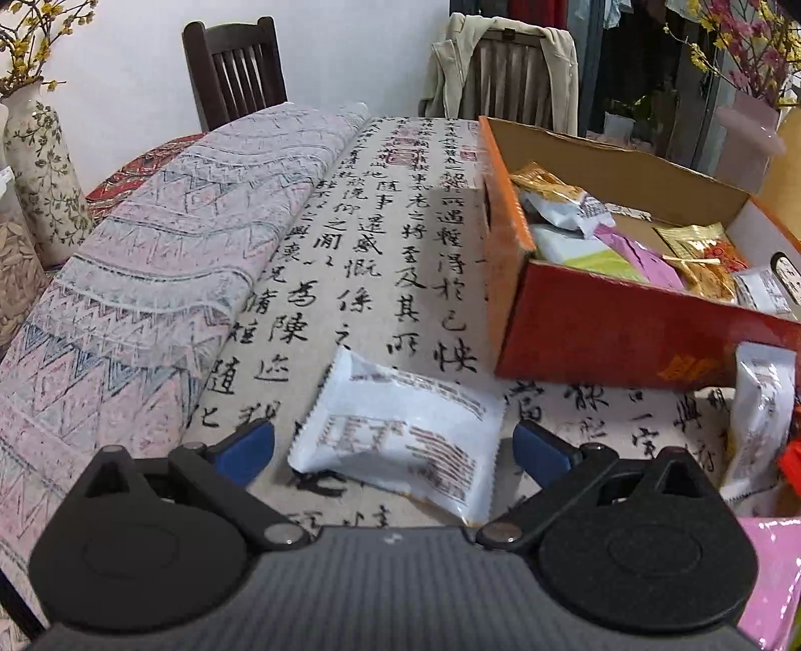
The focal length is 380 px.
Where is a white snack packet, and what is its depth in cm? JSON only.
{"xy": [401, 433], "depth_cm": 13.5}
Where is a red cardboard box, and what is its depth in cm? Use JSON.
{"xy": [601, 331], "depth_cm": 14.0}
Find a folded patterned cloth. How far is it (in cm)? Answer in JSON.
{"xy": [150, 251], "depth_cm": 24.1}
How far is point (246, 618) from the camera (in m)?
0.037
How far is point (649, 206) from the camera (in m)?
0.301
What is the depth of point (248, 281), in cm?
20.9
